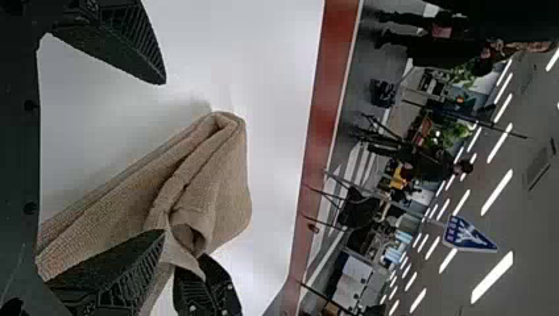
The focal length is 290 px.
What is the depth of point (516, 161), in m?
5.293
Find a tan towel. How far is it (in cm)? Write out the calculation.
Pixel: (179, 194)
Edge pixels: (124, 171), (189, 269)
Size in the image = sqrt((189 - 124)**2 + (269 - 171)**2) = 118 px
Real size ~ 10.9 cm
Distance from the camera = focal length * real size / size in the image = 290 * 10.9 / 118 = 26.8 cm
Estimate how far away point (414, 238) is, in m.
7.556
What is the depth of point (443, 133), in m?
7.957
